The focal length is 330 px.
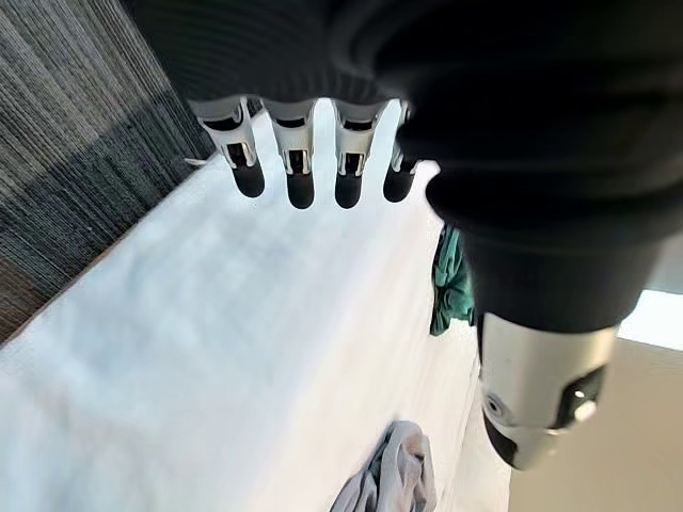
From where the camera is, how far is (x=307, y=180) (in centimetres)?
17.7

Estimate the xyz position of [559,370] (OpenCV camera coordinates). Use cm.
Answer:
(4.6, 2.1, 7.3)

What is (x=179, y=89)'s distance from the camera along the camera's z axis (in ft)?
0.25

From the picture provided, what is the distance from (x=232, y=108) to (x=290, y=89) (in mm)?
50

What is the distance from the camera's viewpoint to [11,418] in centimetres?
16.0

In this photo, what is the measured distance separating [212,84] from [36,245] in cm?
65.5

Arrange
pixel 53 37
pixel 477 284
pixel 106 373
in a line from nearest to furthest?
1. pixel 477 284
2. pixel 106 373
3. pixel 53 37

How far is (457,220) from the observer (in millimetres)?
64

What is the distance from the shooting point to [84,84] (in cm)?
53.6

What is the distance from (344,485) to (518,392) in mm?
346

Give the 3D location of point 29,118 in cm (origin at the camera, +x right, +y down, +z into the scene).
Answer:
(-47.0, -23.0, 48.7)

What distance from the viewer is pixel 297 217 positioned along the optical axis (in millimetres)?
302

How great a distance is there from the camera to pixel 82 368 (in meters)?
0.18

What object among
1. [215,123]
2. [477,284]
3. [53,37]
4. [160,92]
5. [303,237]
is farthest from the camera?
[160,92]

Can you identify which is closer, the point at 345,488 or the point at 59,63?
the point at 345,488

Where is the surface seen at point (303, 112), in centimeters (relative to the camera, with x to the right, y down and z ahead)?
(-1.8, -6.5, 13.3)

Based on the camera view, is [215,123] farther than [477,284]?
Yes

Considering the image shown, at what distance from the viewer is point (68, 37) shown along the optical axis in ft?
1.65

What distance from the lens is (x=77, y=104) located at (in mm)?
533

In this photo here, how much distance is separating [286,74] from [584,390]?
9.1 cm

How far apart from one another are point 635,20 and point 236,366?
0.811 feet

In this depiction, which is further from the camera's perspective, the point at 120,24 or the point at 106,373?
the point at 120,24
